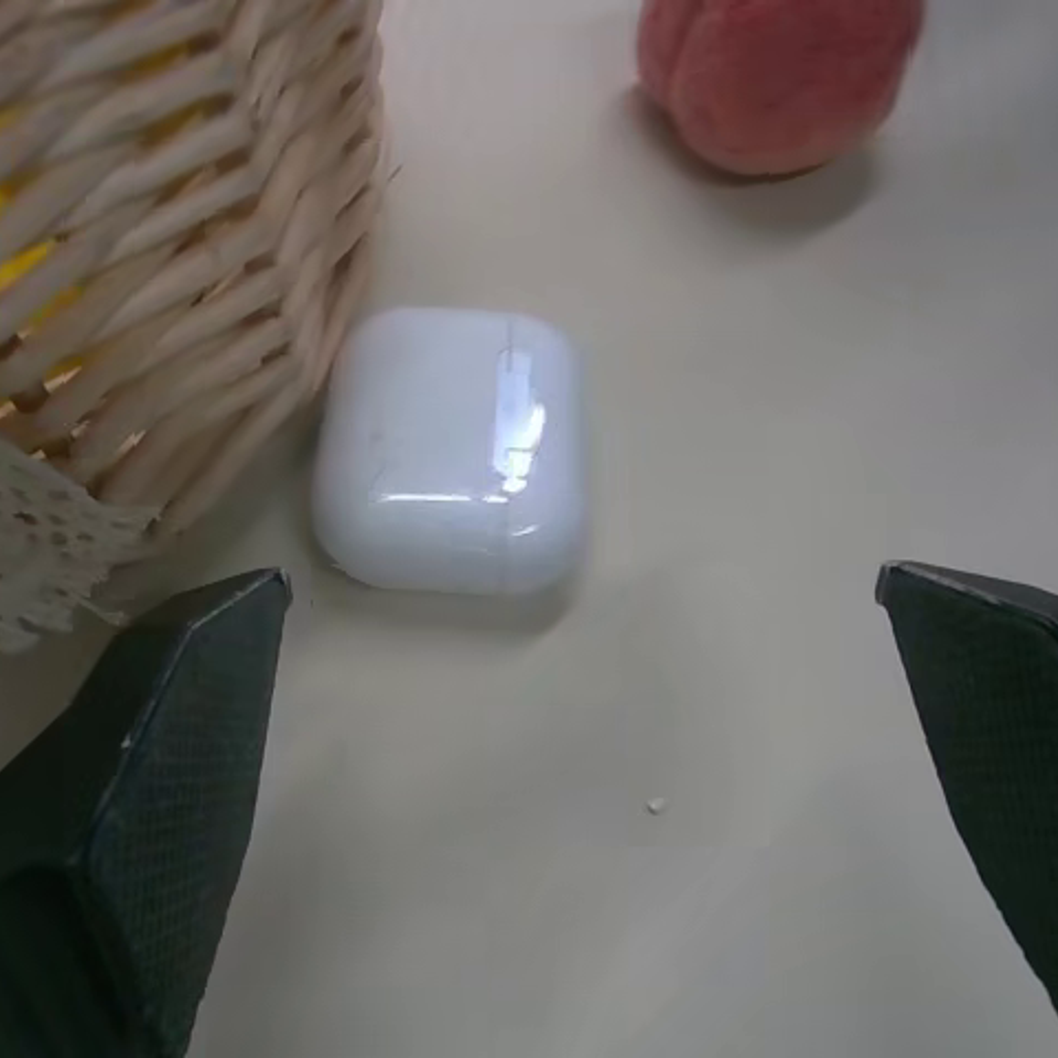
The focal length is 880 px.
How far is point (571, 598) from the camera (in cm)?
15.6
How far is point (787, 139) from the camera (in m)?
0.20
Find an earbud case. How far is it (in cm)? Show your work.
Position in the image: (450, 452)
Edge pixels: (318, 452), (585, 452)
Apparent size = 585 − 318 = 267 px
Actual size ≈ 4.6 cm
Depth = focal length × actual size / apparent size = 880 × 4.6 / 267 = 15.2 cm
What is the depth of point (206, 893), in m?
0.07
